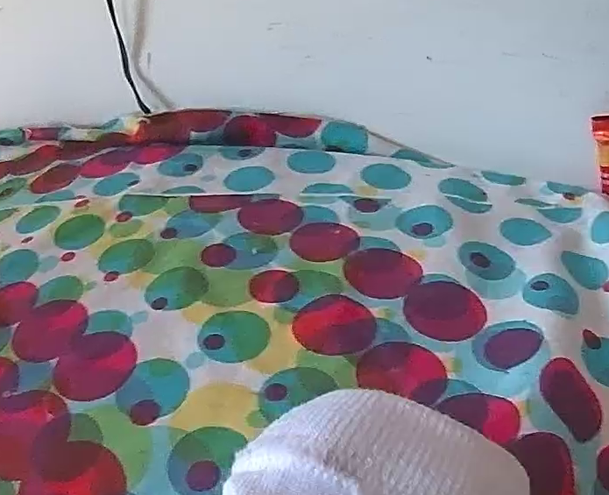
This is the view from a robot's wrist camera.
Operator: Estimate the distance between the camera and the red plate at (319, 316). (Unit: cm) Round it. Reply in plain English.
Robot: I can't see the red plate here.
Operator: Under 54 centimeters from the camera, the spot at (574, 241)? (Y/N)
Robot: Y
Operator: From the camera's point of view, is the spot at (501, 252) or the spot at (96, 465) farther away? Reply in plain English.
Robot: As for the spot at (96, 465) and the spot at (501, 252), the farther away is the spot at (501, 252).
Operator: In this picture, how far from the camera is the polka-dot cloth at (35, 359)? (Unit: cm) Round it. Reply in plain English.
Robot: The depth of the polka-dot cloth at (35, 359) is 17 centimeters.
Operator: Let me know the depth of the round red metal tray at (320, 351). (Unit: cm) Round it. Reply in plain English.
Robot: I don't see any round red metal tray in this image.
